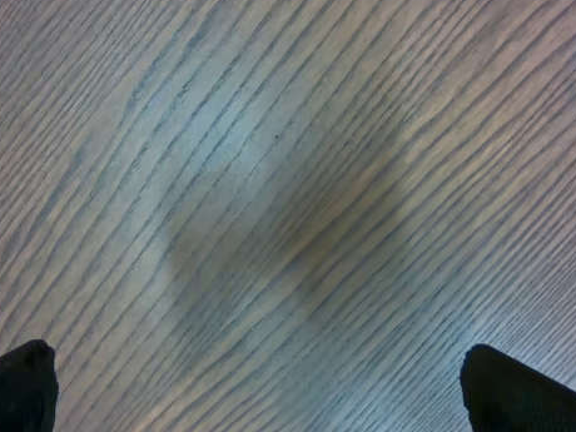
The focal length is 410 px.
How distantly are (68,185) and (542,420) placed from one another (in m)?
0.218

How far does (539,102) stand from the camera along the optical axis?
0.212 m

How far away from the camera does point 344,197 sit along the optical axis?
214mm

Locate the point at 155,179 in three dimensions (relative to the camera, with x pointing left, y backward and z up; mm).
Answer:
(70, -211, 19)

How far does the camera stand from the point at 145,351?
221 millimetres

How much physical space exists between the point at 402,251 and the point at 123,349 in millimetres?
161

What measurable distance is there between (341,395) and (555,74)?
202mm

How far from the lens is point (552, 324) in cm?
22.6

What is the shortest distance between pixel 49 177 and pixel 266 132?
0.385ft

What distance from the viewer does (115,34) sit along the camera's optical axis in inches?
7.96

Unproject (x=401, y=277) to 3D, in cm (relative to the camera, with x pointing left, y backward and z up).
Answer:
(-6.0, -22.0, -3.3)

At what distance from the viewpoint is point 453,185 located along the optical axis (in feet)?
0.707

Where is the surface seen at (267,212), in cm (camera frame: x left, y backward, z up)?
(1.1, -21.4, 0.2)

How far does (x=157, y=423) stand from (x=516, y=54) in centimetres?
27.5

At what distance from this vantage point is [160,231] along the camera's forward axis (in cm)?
21.4

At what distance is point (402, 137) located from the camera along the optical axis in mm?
212

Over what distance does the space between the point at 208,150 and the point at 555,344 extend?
215 mm

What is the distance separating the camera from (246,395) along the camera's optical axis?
0.737 feet
